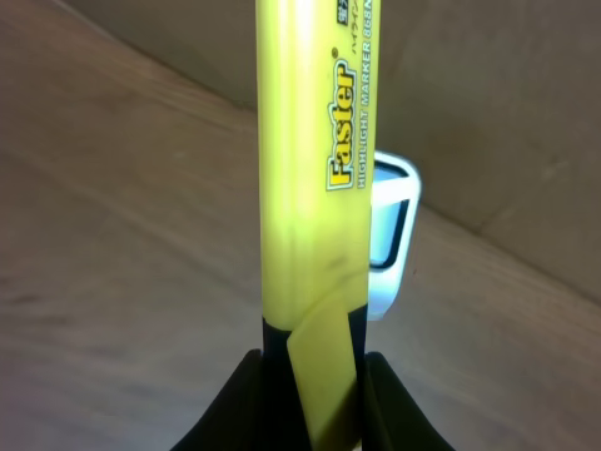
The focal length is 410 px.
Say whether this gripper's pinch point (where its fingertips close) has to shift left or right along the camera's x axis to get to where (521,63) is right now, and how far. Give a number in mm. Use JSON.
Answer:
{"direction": "right", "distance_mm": 139}

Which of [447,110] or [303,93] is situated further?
[447,110]

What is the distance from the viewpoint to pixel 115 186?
1.272 ft

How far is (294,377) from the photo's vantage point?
0.078 m

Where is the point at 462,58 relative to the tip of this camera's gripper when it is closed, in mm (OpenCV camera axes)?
(108, -150, 180)

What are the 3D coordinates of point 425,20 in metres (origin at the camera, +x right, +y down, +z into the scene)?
(0.084, -0.139, 0.269)

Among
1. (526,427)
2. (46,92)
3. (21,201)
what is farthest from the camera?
(46,92)

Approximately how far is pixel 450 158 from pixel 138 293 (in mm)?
292

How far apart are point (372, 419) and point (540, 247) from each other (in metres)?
0.373

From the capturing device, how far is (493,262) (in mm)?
393

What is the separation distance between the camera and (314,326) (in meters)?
0.078

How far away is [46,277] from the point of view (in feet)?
1.131

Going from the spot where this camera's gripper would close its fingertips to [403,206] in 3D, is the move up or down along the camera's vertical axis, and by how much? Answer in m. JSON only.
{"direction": "up", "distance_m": 0.050}

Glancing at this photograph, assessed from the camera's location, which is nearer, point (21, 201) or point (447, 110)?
point (447, 110)

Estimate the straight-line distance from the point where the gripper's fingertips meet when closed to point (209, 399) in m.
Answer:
0.256

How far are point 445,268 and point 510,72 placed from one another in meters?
0.189

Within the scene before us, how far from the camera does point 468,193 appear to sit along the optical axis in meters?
0.372

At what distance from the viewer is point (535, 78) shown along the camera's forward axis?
0.257m

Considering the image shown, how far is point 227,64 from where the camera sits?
423mm

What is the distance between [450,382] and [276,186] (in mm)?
330

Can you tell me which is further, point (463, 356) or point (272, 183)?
point (463, 356)

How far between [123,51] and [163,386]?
0.359 m

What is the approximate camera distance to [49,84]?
0.428 meters

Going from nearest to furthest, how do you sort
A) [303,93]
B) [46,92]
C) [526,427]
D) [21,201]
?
[303,93] → [526,427] → [21,201] → [46,92]

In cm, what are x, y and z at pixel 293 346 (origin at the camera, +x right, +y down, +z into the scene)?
(-0.1, 2.3, 7.7)

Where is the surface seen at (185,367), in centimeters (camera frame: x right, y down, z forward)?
(-9.0, 11.3, 32.6)

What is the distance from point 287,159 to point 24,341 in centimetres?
34.2
